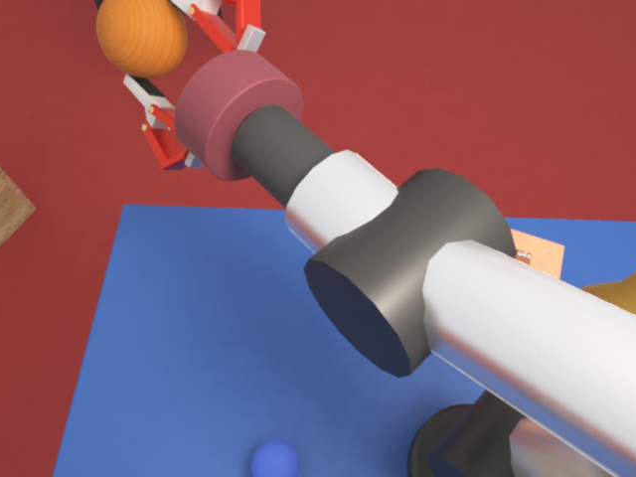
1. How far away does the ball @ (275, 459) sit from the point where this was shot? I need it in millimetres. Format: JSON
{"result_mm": 407}
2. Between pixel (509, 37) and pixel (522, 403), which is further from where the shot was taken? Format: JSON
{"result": "pixel (509, 37)"}
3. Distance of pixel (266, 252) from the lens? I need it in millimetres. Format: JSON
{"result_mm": 543}
